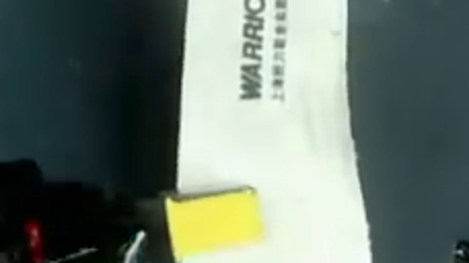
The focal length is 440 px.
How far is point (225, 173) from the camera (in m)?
0.178
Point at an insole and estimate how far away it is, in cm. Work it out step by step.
Position in the image: (270, 151)
Endpoints: (177, 154), (353, 138)
Span in pixels = sqrt((353 - 177)^2 + (154 - 138)^2) = 177 px
Real span: about 7.4 cm
Distance = focal length * real span / span in pixels = 440 * 7.4 / 177 = 18.4 cm
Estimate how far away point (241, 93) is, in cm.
17.8
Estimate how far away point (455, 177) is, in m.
0.342
